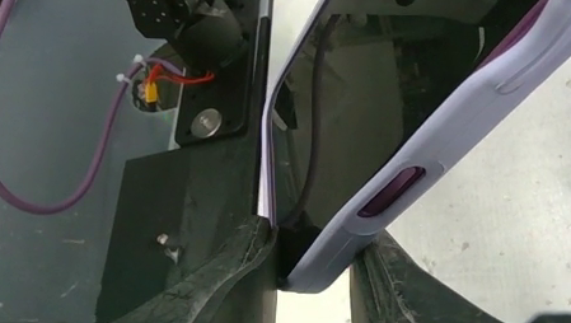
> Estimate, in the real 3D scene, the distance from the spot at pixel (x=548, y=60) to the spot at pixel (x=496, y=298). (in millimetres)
About 273 mm.
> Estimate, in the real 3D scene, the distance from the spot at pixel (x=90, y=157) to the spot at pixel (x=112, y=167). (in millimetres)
About 37 mm.
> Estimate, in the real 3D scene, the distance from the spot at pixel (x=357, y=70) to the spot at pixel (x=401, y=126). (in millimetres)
About 26 mm.
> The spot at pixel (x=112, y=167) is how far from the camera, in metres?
Around 0.525 m.
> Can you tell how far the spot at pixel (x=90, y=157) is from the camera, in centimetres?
Maybe 54.7 cm.
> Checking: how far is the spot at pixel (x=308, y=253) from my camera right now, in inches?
The spot at pixel (x=308, y=253) sits about 5.1 in away.
